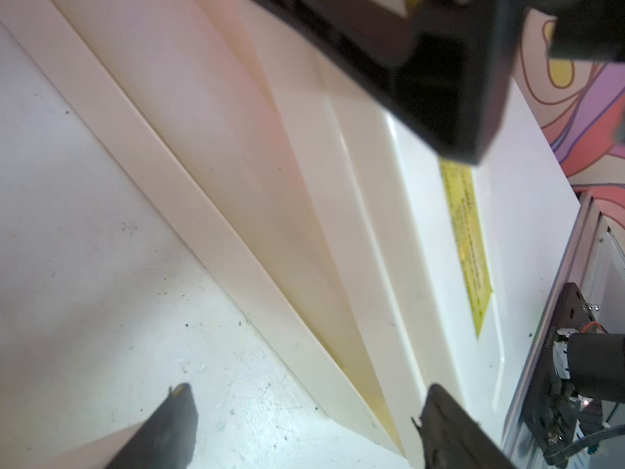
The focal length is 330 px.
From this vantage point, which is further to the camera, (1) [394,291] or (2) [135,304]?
(2) [135,304]

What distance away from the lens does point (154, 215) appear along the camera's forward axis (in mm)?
186

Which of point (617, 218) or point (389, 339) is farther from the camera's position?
point (617, 218)

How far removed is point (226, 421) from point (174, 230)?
10.4 centimetres

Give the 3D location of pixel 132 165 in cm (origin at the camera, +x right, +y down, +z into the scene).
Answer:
(-9.8, -3.5, 17.5)

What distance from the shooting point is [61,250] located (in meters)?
0.161

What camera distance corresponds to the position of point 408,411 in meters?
0.135

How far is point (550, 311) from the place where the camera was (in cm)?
40.6

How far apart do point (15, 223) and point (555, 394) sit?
18.37 inches

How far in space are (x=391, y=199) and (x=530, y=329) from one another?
376mm

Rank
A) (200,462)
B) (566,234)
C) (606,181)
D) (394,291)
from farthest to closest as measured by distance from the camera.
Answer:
(606,181) > (566,234) > (200,462) > (394,291)

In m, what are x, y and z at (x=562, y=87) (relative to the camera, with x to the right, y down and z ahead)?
(0.377, -0.209, 0.498)

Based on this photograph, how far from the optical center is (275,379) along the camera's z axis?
0.208 m

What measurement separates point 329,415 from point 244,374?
0.207 feet

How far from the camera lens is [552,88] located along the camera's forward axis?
0.507 metres

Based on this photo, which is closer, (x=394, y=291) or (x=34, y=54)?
(x=394, y=291)

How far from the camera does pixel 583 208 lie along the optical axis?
0.526 m

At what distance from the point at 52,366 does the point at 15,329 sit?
0.022 meters

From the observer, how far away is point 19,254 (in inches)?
5.99

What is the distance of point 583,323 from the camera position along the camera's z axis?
420mm

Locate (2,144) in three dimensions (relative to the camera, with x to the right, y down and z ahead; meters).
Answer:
(-0.151, -0.041, 0.155)

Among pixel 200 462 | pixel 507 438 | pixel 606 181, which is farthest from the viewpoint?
pixel 606 181

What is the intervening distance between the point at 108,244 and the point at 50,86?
0.085 metres
